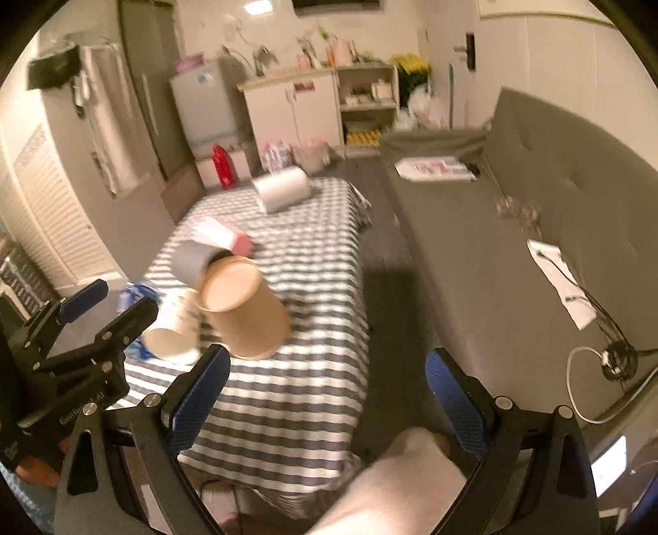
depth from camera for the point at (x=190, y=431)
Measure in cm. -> 6.5 centimetres, roughly.
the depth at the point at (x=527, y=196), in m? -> The point at (x=527, y=196) sits about 0.674 metres away.
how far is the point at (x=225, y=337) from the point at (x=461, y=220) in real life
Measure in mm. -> Estimated: 766 millimetres.
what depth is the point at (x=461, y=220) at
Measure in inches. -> Roughly 28.8 inches.
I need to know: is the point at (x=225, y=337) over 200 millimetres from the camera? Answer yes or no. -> Yes
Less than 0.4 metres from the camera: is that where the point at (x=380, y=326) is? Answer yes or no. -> No
